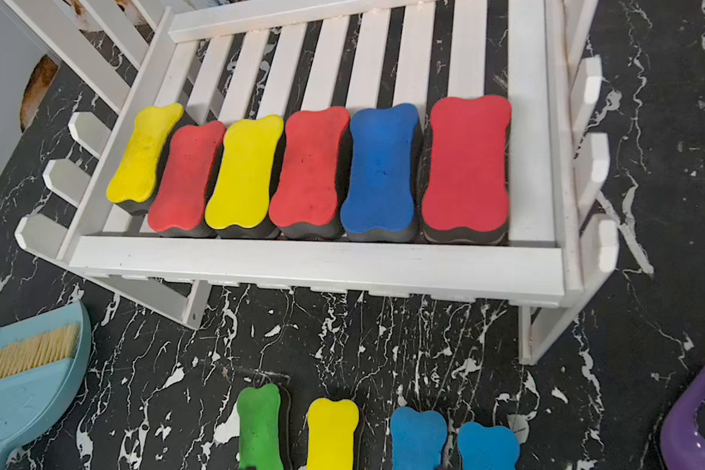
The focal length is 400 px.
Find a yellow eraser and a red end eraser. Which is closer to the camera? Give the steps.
Yellow eraser: pixel (332, 417), depth ≈ 28.9 cm
Red end eraser: pixel (309, 195), depth ≈ 20.2 cm
Depths: 20.2 < 28.9
Answer: red end eraser
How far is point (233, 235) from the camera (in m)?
0.220
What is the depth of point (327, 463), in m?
0.278
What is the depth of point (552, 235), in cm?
18.1
